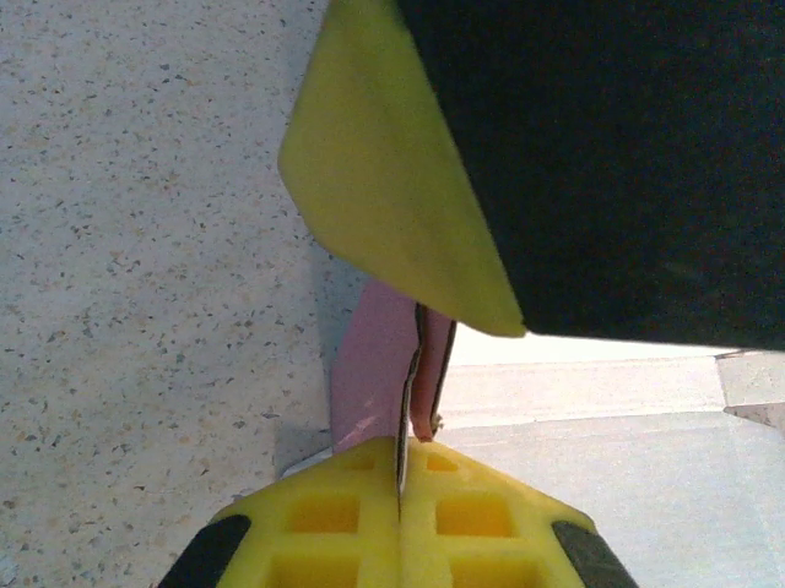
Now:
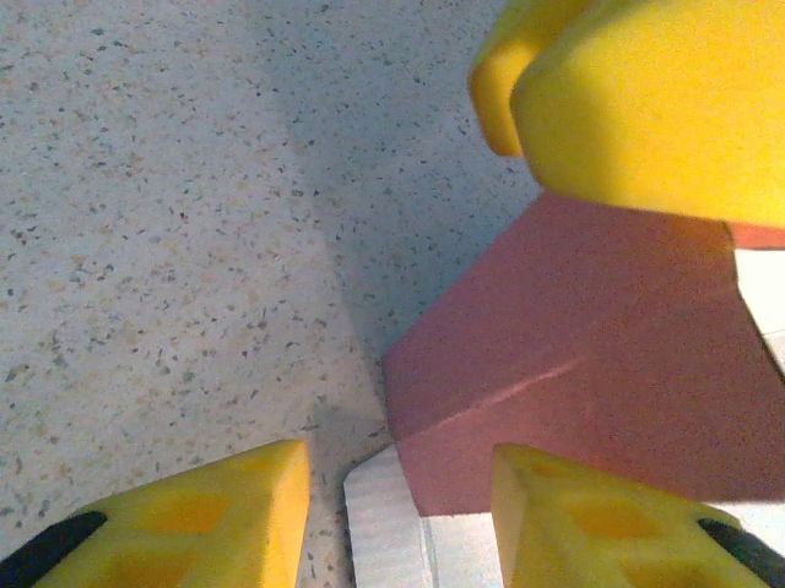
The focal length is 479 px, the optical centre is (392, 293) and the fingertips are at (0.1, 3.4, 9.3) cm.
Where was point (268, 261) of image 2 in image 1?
[264, 270]
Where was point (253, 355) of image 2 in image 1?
[235, 348]
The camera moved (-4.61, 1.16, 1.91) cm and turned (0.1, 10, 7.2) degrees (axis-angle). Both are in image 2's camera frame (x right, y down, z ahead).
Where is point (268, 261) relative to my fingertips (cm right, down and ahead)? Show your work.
Match in image 1: (264, 270)
Lens distortion: small
Corrected for the turn = (264, 270) rotated by (-0.1, -10, -7.2) degrees = (167, 292)
Parallax in x = 167 - 268 = -101 px
Pixels from centre = 167 - 392 = -225 px
Depth = (focal length · move right - pixels from centre · move ahead) / parallax = (479 · (-4.61) - (-225) · 1.91) / (-101) = (-2208.19 - (-429.75)) / (-101) = -1778.44 / (-101) = 17.6 cm
Right of the camera = (x - centre x) · depth / focal length = (268 - 392) · 17.6 / 479 = -4.6 cm
Down from the camera = (y - centre y) · depth / focal length = (261 - 293) · 17.6 / 479 = -1.2 cm
Offset = (right, down, depth) - fingertips = (-4.6, -1.2, 17.6) - (0.1, 3.4, 9.3) = (-4.7, -4.6, 8.3) cm
If I closed now, would that point be between the fingertips? no
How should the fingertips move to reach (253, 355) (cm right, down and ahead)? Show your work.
Match in image 1: (235, 348)
Lens distortion: small
Corrected for the turn = (235, 348) rotated by (-0.1, -10, -7.2) degrees = (145, 379)
Parallax in x = 145 - 253 = -108 px
Pixels from centre = 145 - 392 = -247 px
Depth = (focal length · move right - pixels from centre · move ahead) / parallax = (479 · (-4.61) - (-247) · 1.91) / (-108) = (-2208.19 - (-471.77)) / (-108) = -1736.42 / (-108) = 16.1 cm
Right of the camera = (x - centre x) · depth / focal length = (253 - 392) · 16.1 / 479 = -4.7 cm
Down from the camera = (y - centre y) · depth / focal length = (355 - 293) · 16.1 / 479 = 2.1 cm
Offset = (right, down, depth) - fingertips = (-4.7, 2.1, 16.1) - (0.1, 3.4, 9.3) = (-4.8, -1.3, 6.8) cm
If I closed now, would that point be between the fingertips? no
